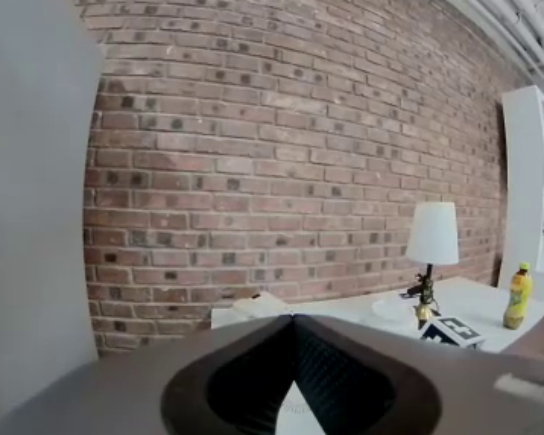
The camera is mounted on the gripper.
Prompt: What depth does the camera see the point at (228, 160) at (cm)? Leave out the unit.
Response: 70.5

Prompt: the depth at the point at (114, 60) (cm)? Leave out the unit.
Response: 58.0

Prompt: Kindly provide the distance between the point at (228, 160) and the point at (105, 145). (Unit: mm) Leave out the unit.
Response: 387

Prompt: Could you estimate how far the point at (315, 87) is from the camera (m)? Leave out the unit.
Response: 0.750

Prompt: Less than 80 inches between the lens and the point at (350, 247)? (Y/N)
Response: Y.

